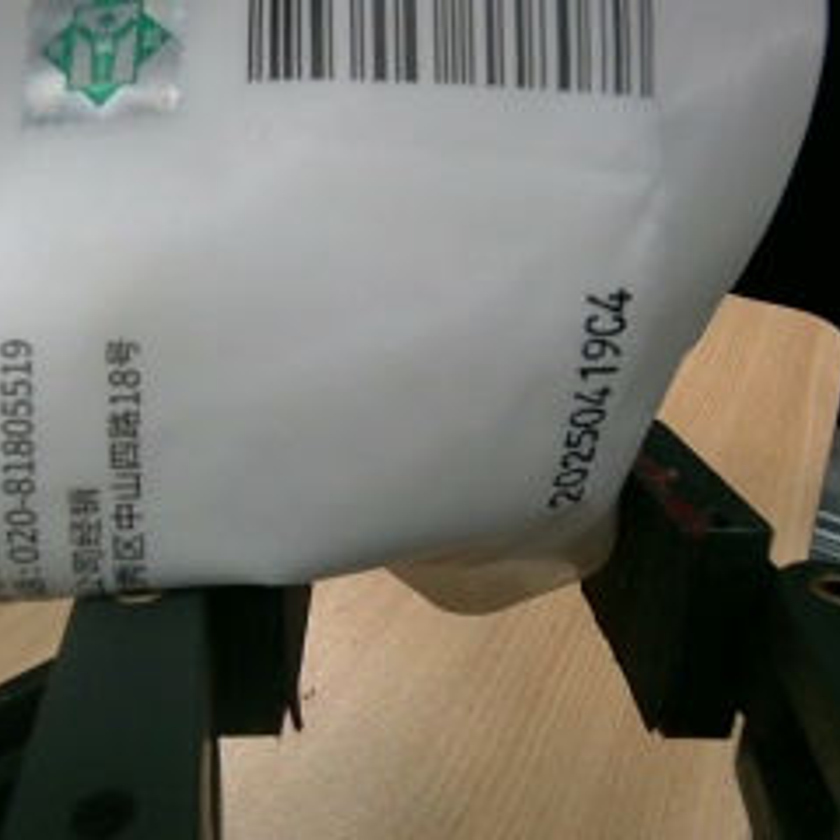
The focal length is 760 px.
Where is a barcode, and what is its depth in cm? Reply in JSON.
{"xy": [547, 43], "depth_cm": 5.8}
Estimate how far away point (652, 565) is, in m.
0.076
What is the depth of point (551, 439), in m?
0.064
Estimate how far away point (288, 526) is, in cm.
6.3
